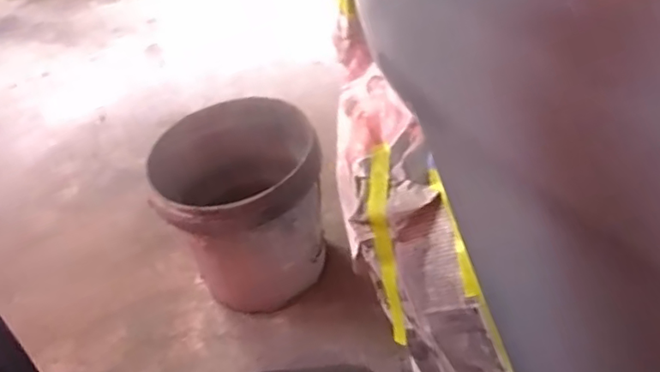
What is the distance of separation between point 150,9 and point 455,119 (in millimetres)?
2029

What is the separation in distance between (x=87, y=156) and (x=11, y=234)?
281 mm

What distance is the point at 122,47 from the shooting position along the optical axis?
2004 mm

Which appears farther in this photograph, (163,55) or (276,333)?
(163,55)

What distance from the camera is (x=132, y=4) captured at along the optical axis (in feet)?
7.395

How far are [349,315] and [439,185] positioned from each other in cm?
58.0

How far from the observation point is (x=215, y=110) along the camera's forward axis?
1.053 meters

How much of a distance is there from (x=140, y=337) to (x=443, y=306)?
75.2 cm

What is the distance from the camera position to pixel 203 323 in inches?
42.27

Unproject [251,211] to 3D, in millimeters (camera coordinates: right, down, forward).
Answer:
(-125, 40, 888)

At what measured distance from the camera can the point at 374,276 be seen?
1.930ft

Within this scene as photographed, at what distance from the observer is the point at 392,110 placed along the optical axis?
57.2 cm

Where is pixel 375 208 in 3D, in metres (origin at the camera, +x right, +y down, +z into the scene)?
(0.043, 0.022, 0.533)

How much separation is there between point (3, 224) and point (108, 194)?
0.819 ft

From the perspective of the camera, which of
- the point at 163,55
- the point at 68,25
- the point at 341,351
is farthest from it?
the point at 68,25

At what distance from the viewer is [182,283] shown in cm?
113.6

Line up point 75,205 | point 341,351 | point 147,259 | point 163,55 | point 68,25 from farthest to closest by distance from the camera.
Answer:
point 68,25, point 163,55, point 75,205, point 147,259, point 341,351

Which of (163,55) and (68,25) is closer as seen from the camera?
(163,55)

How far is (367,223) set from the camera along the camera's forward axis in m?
0.537

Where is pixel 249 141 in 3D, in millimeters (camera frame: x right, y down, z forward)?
(-151, -83, 1053)

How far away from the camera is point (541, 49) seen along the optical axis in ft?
1.178

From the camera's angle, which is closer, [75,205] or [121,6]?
[75,205]

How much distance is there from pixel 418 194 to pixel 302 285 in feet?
1.761
